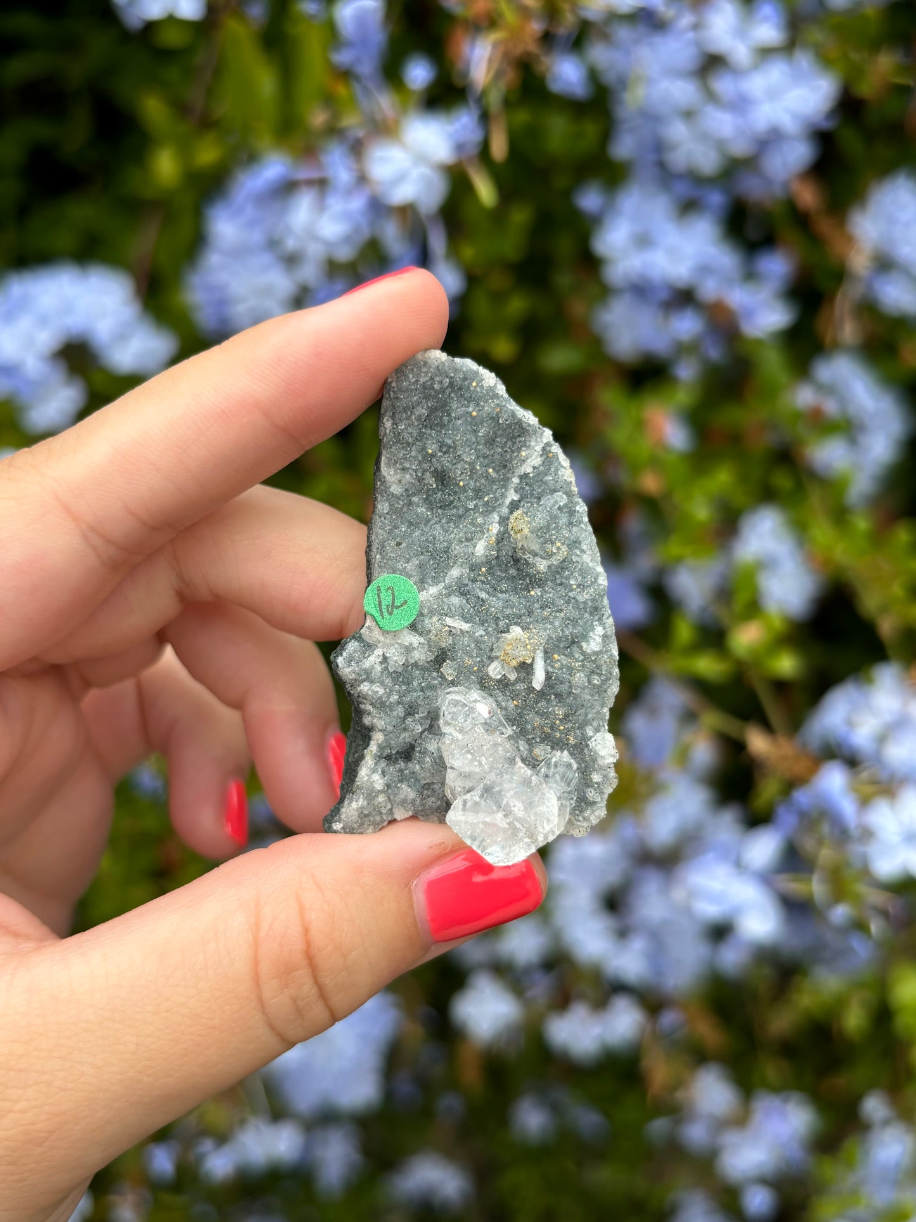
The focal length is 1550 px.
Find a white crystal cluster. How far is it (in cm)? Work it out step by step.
Position in the image: (499, 782)
Opposite edges: (446, 689), (537, 847)
Apparent span = √((537 − 446)² + (847 − 689)²) = 182 px
True span ≈ 2.2 cm
Depth = focal length × true span / apparent span = 1550 × 2.2 / 182 = 18.7 cm
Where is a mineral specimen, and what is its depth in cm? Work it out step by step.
Position in the image: (475, 627)
Opposite edges: (461, 363), (494, 862)
Apparent span = √((494 − 461)² + (862 − 363)²) = 500 px
True span ≈ 6.1 cm
Depth = focal length × true span / apparent span = 1550 × 6.1 / 500 = 18.9 cm
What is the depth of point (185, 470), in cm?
19.9
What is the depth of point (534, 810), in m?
0.182
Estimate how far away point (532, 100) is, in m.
0.253
